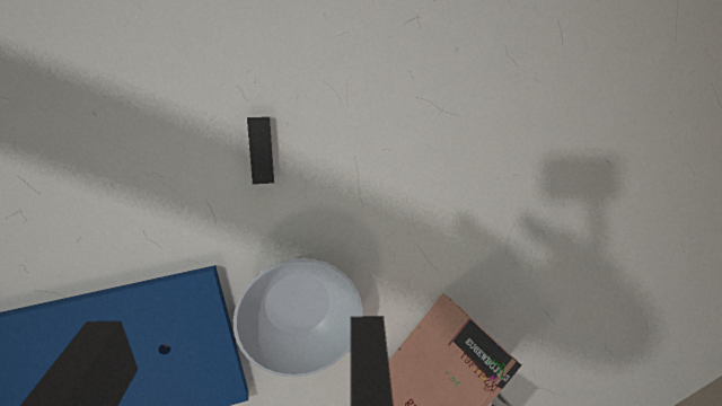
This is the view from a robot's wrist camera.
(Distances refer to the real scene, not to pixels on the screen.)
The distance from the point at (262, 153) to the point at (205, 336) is 18.3 centimetres.
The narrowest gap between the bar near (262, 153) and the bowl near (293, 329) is 7.2 centimetres.
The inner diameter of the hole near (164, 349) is 1.1 centimetres.
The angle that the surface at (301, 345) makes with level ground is 41°.
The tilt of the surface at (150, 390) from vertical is 90°.
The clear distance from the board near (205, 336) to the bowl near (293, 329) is 1.6 centimetres.
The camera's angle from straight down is 18°.
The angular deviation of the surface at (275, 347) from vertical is 43°.
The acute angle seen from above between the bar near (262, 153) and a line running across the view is 89°.
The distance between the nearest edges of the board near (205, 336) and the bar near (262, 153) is 8.8 centimetres.
